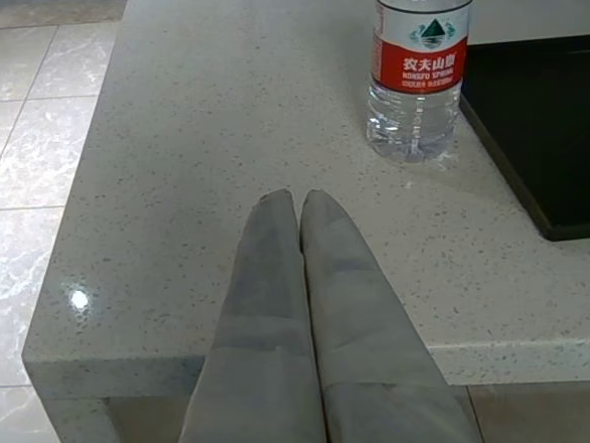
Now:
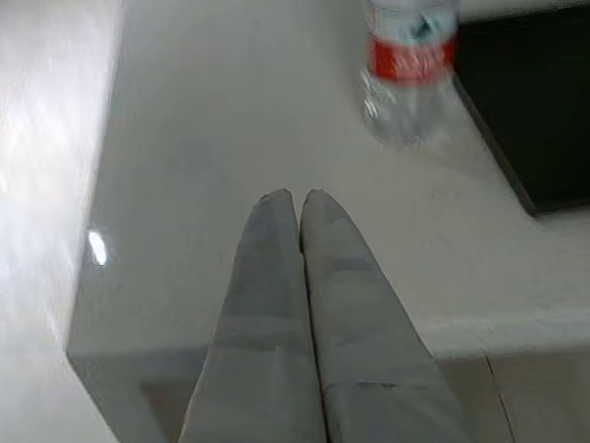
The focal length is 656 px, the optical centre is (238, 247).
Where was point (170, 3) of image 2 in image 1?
[168, 22]
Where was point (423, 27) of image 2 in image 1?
[435, 31]
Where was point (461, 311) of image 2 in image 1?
[472, 333]
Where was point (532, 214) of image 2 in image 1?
[547, 237]
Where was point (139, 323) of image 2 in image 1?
[109, 331]
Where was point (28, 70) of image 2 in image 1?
[23, 113]
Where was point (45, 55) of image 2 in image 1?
[42, 100]
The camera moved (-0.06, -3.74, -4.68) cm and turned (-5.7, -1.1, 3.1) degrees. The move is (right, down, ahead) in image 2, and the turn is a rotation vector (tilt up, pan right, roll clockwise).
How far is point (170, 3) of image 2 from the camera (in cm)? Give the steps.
Same point in image 1: (168, 22)
Lens distortion: small
With the camera's turn undone = (168, 22) rotated by (5.7, 1.1, -3.1) degrees = (164, -49)
Parallax in y = -49 - 3 = -52 px
Pixels from centre = -49 - 247 = -296 px
Depth = (focal length × move down - pixels from centre × move ahead) / parallax = (656 × (-3.74) - (-296) × (-4.68)) / (-52) = (-2453.44 - 1385.28) / (-52) = -3838.72 / (-52) = 73.8 cm
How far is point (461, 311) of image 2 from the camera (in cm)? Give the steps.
Same point in image 1: (472, 333)
Lens distortion: small
With the camera's turn undone = (472, 333) rotated by (5.7, 1.1, -3.1) degrees = (487, 255)
Parallax in y = 255 - 311 = -56 px
Pixels from centre = 255 - 247 = 8 px
Depth = (focal length × move down - pixels from centre × move ahead) / parallax = (656 × (-3.74) - 8 × (-4.68)) / (-56) = (-2453.44 - (-37.44)) / (-56) = -2416 / (-56) = 43.1 cm
